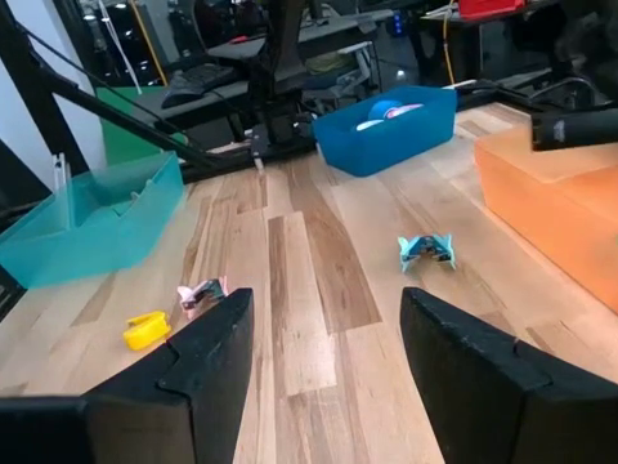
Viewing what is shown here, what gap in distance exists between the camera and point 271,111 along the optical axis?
70.1cm

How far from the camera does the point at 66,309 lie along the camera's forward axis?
0.449 m

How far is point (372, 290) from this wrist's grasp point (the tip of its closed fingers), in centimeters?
25.7

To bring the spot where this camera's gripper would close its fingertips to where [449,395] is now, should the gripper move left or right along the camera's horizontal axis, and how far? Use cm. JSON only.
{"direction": "right", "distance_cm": 2.1}

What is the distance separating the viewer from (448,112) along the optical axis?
594mm

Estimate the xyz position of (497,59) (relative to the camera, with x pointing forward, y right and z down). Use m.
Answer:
(2.990, 1.336, -1.221)

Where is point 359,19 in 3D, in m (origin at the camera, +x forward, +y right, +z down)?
(1.448, 0.175, -0.735)

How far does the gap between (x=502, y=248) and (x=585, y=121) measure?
125mm

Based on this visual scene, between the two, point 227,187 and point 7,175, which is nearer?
point 227,187

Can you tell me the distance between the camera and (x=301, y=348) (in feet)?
1.044

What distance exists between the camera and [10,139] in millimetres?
3084

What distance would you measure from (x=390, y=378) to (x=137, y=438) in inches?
10.07

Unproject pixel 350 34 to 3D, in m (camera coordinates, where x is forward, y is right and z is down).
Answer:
(1.424, 0.141, -0.674)

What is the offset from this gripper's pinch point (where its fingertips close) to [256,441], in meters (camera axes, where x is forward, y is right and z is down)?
(0.148, -0.039, 0.112)

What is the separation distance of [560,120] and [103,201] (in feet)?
2.246

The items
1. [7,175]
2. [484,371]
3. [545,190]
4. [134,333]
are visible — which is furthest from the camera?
[7,175]

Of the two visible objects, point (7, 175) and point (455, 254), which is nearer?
point (455, 254)

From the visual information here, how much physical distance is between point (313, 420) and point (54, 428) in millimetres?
249

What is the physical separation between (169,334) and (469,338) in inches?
13.34

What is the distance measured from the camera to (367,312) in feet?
1.105

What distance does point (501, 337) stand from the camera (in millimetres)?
78

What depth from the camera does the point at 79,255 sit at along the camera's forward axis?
488 mm

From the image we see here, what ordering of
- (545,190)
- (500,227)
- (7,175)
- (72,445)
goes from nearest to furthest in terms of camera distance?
(72,445) < (545,190) < (500,227) < (7,175)

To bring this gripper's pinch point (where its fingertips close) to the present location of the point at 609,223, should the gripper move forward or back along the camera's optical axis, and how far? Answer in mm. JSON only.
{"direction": "forward", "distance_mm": 144}

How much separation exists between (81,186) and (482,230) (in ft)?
2.067

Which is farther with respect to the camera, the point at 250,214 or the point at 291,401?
the point at 250,214

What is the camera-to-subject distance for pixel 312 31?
1446 mm
